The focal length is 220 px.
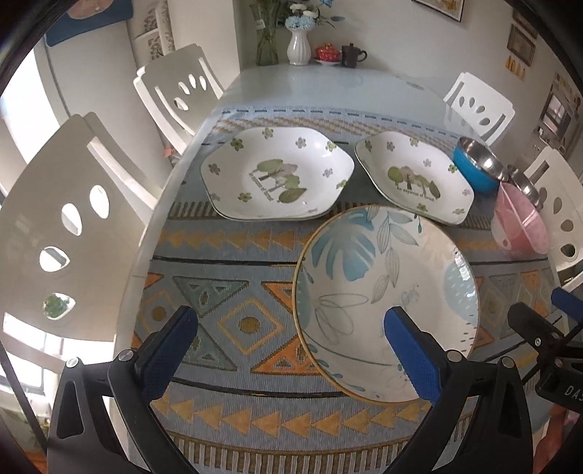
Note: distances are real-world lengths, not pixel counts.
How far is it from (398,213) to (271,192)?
15.8cm

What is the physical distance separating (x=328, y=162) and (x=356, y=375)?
260 millimetres

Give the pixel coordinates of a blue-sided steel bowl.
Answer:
[477, 164]

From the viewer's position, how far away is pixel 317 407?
6.13 inches

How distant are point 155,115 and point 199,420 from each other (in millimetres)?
533

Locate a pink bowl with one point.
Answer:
(521, 226)

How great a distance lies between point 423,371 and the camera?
6.4cm

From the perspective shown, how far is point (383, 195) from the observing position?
0.257 metres

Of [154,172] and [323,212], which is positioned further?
[154,172]

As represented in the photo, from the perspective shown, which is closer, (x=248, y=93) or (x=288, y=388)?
(x=288, y=388)

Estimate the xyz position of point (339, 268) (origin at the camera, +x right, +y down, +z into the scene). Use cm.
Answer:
(5.0, 2.5, 21.9)

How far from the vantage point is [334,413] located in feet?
0.498

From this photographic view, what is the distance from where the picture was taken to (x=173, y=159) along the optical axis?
43.00 inches

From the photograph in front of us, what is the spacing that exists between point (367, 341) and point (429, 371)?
0.421ft

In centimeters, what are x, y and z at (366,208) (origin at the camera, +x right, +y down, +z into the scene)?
(8.3, -3.7, 22.9)

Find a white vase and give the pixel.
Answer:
(299, 47)

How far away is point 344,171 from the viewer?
0.871ft

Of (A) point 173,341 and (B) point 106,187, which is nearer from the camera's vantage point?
(A) point 173,341

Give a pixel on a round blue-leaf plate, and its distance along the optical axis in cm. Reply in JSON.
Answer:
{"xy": [386, 292], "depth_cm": 20.5}

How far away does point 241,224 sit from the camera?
25.9cm

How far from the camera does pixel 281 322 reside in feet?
0.655
